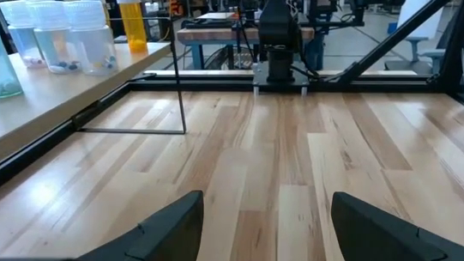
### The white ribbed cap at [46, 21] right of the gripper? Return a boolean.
false

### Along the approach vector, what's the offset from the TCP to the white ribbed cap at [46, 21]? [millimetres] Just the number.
185

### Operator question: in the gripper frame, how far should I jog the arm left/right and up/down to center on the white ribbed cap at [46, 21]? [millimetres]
197 to the left; 87 up

